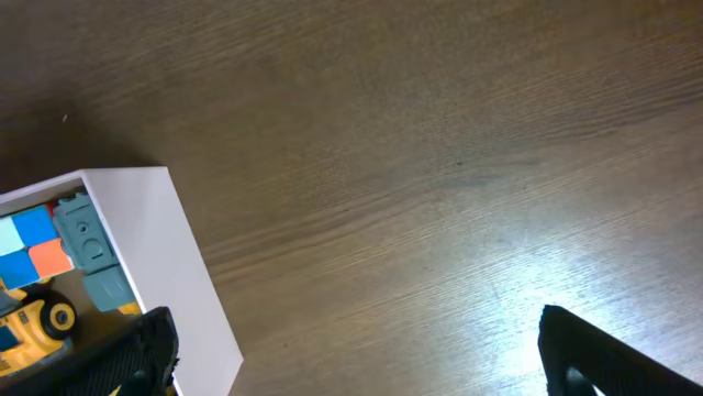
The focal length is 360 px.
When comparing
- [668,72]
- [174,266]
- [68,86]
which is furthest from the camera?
[668,72]

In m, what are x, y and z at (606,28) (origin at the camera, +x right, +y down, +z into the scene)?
(0.226, -0.148, 0.309)

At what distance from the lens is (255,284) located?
0.316 metres

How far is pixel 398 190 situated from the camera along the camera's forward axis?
314 mm

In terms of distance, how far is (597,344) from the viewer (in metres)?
0.072

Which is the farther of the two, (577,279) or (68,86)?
(577,279)

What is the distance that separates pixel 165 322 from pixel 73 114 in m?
0.292

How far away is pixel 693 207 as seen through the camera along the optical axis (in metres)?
0.329

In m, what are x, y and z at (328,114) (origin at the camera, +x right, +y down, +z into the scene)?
(-0.017, -0.070, 0.305)

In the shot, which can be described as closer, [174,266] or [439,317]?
[174,266]

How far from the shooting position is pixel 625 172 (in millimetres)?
322

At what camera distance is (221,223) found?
0.309 meters

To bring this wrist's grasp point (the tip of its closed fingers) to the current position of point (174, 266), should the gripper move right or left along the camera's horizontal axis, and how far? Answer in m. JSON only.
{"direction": "left", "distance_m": 0.129}

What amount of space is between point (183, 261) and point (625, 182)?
1.285 ft

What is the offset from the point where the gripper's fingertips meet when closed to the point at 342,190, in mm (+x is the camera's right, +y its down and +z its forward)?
(-5, -40, 217)

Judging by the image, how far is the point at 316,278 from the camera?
31.8cm

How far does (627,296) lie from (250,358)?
35.7cm

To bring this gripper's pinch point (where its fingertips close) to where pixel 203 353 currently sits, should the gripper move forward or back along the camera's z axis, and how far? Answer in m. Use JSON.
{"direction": "forward", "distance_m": 0.170}

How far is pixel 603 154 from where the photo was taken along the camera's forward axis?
0.320m

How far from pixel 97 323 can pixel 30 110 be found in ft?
0.620

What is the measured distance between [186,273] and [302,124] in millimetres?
152

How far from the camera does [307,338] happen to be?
0.323 metres

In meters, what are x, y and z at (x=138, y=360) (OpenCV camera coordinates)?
(-0.047, 0.037, 0.079)

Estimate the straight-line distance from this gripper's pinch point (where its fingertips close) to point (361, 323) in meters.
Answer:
0.244

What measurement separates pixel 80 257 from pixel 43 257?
0.145 feet

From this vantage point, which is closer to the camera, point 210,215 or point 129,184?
point 129,184

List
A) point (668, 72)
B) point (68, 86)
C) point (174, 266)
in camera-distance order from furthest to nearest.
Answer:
point (668, 72), point (68, 86), point (174, 266)
